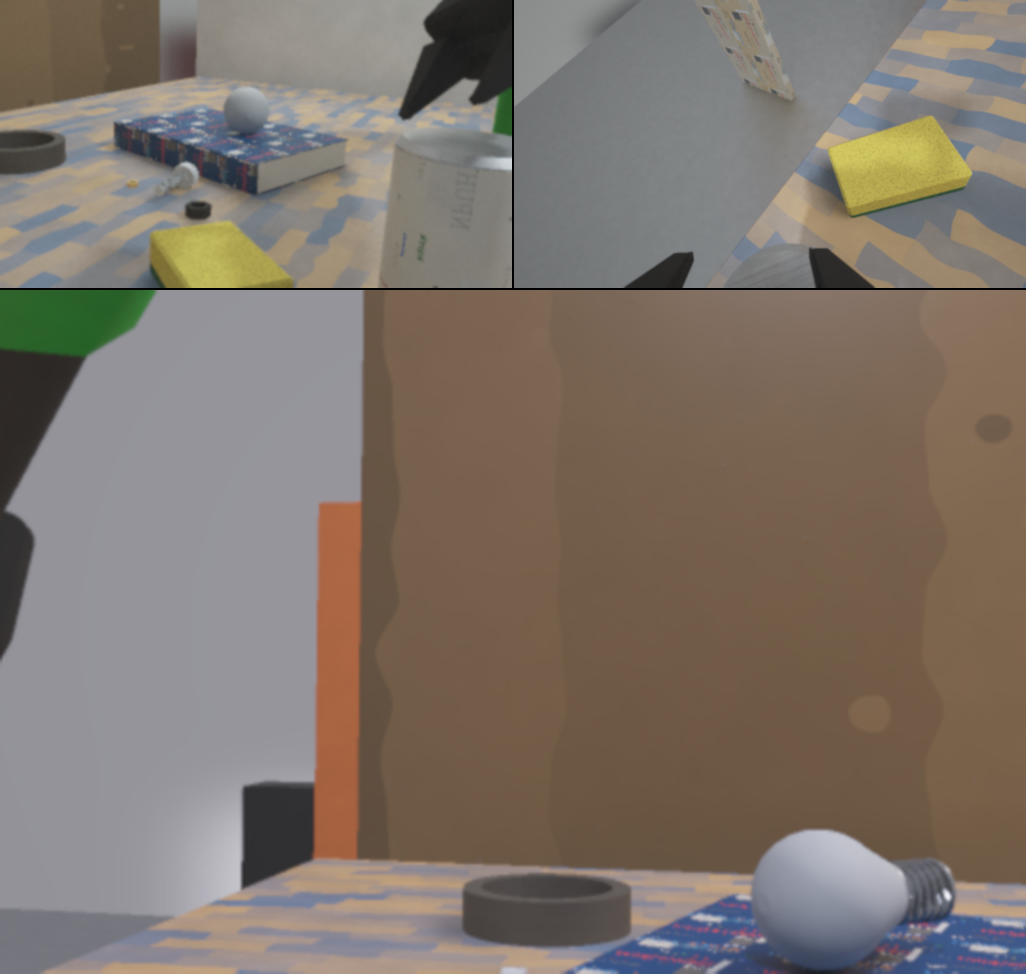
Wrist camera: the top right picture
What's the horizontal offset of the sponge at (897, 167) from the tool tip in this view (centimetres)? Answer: right: 10.6
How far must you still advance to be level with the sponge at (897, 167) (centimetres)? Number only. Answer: 10.3
